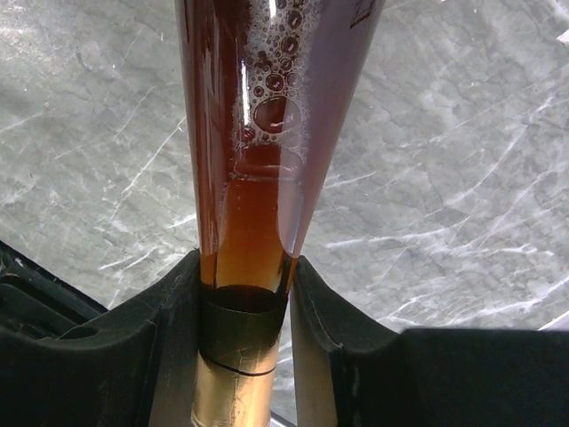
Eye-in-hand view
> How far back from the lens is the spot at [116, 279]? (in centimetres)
25.1 cm
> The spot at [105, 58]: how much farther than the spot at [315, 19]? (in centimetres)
9.7 cm
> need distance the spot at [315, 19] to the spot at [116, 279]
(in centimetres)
21.7 cm
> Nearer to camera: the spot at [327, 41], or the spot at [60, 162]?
the spot at [327, 41]
